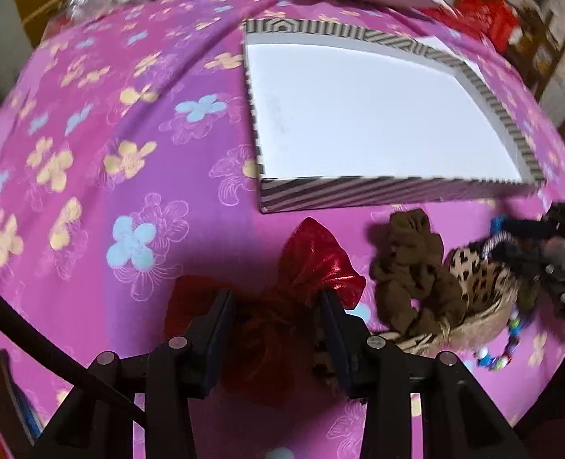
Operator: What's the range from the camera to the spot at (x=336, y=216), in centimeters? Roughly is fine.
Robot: Depth: 16 centimeters.
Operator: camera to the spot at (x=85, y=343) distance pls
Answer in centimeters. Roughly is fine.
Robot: 11 centimeters from the camera.
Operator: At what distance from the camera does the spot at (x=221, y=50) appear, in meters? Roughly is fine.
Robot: Estimated at 0.22 meters.
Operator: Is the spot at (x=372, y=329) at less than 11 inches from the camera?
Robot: Yes
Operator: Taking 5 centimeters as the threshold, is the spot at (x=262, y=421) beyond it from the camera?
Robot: Yes
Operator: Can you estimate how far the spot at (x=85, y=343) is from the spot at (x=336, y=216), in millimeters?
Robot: It's about 183 millimeters.
